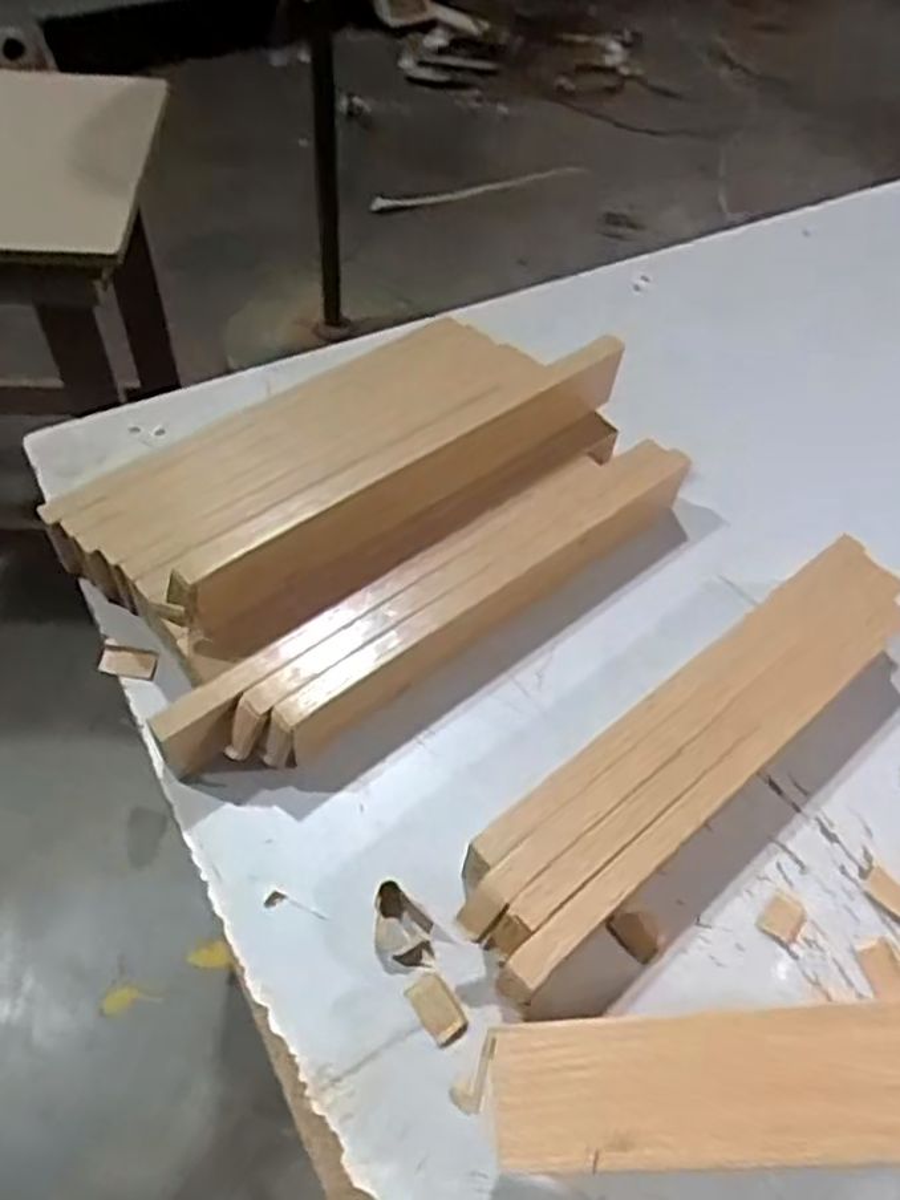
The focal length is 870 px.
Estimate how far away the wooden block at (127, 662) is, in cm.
48.6
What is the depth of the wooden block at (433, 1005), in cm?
39.2
